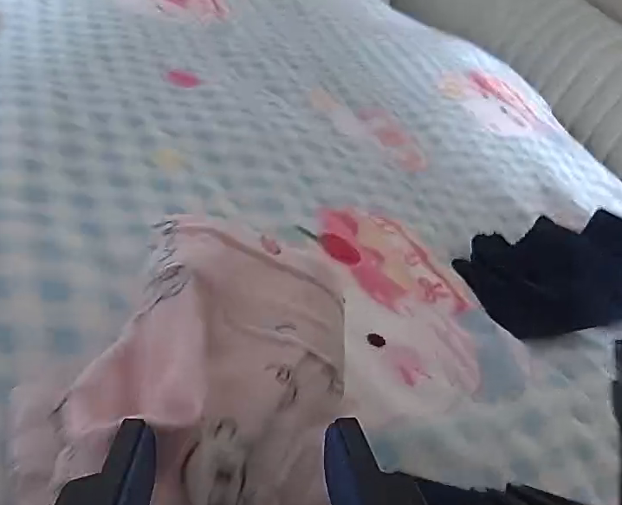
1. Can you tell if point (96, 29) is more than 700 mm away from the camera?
No.
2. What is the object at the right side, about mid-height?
A dark, crumpled piece of cloth
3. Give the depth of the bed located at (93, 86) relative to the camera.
Approximately 427 mm.
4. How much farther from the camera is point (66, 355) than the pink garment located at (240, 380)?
Approximately 72 mm.
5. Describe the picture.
A gripper is over a pink patterned garment on a pale blue checked bed cover with cartoon prints, with a dark piece of cloth lying to the right.
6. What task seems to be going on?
Handling clothes, perhaps folding or picking up
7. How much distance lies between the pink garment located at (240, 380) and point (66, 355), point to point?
Approximately 113 mm.
